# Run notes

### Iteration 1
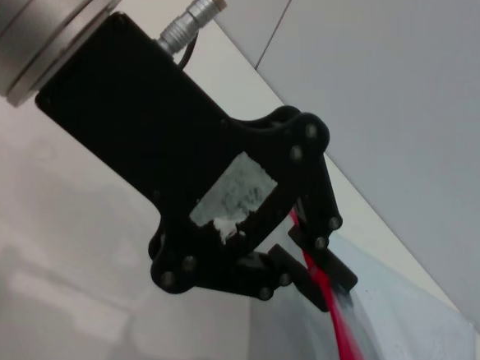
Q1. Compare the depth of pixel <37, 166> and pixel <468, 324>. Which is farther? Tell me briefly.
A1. That's pixel <468, 324>.


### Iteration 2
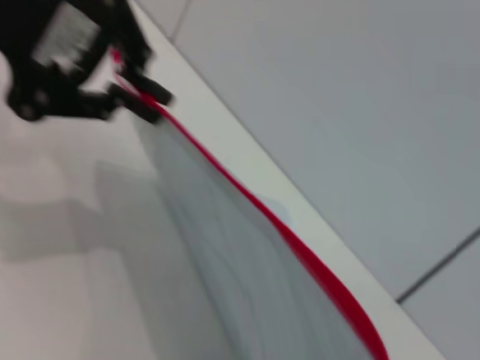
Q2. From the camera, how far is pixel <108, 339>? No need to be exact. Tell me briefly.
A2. It's about 292 mm away.

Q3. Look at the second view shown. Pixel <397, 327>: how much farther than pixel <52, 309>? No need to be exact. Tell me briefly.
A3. The gap is 118 mm.

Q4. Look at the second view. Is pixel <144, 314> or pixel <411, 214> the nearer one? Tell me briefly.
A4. That's pixel <144, 314>.

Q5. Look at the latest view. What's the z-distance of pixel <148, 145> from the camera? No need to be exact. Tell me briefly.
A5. Close to 419 mm.

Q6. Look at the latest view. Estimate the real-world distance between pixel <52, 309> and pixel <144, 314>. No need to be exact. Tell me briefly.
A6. I'd say 54 mm.

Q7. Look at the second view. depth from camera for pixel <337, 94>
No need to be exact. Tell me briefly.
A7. 430 mm or so.

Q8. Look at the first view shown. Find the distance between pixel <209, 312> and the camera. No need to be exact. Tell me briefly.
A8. I'd say 318 mm.

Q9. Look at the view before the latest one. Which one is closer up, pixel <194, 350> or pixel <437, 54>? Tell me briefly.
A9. Should be pixel <194, 350>.

